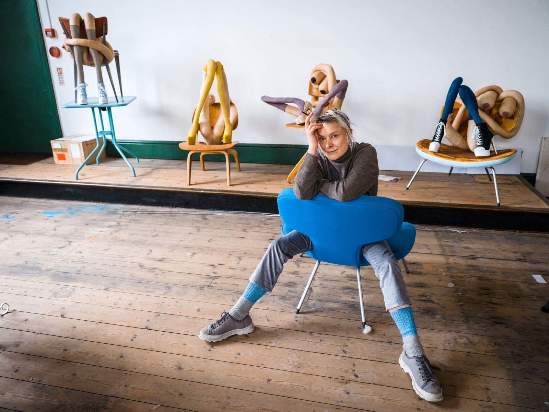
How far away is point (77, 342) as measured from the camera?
1.96 metres

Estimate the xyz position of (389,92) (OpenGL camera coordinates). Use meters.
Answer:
(1.18, 1.16, -4.04)

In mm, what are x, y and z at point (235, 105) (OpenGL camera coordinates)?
(-413, 1055, -4145)

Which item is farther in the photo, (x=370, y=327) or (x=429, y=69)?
(x=429, y=69)

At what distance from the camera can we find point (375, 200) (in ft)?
5.41

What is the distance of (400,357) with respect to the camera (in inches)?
69.6

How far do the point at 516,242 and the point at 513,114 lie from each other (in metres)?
1.20

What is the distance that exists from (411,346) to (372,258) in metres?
0.41

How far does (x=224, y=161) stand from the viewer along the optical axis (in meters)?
4.72

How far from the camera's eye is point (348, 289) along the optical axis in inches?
93.1

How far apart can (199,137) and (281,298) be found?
8.94 feet

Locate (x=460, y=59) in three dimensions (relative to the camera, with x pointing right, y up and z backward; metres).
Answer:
(1.79, 1.40, -3.79)

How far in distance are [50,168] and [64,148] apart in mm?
277

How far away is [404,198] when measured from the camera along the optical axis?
329 centimetres

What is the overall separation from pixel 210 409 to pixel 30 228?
2.56 metres

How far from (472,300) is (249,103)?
3086 millimetres

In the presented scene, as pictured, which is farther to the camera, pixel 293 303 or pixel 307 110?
pixel 307 110

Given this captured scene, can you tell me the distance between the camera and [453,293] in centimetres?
229

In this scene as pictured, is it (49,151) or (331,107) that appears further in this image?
(49,151)

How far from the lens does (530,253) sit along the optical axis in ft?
8.96

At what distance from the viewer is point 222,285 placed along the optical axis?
2418 mm

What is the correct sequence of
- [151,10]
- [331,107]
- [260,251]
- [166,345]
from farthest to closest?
[151,10] > [331,107] > [260,251] > [166,345]

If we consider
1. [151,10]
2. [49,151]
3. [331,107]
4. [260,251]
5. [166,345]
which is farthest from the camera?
[49,151]
